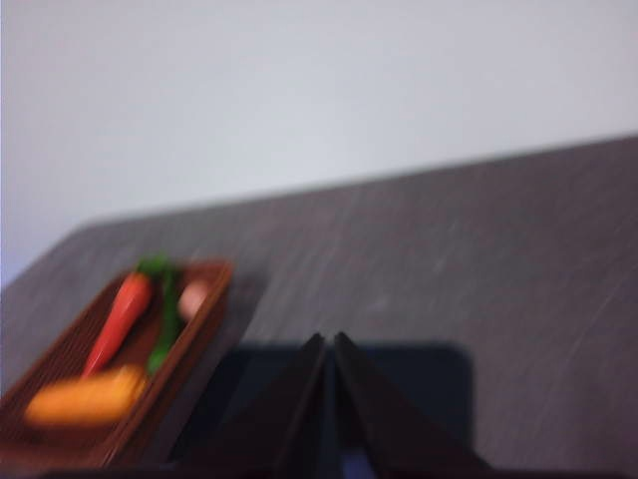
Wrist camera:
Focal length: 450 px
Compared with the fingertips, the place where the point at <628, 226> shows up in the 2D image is higher.
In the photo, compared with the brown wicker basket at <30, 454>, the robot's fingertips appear higher.
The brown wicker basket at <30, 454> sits 415 millimeters from the gripper's fingertips.
